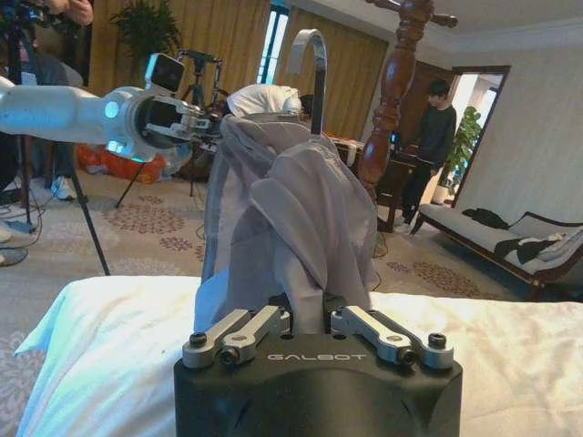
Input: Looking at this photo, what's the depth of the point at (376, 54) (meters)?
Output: The camera is 5.209 meters from the point at (376, 54).
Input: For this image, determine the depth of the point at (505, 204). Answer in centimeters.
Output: Roughly 390.5 centimeters.
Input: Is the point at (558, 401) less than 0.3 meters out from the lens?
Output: No.
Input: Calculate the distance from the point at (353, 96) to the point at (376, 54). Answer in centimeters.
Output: Roughly 67.3 centimeters.
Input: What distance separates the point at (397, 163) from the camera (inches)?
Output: Looks like 143.2 inches.
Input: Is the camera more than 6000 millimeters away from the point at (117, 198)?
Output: No.
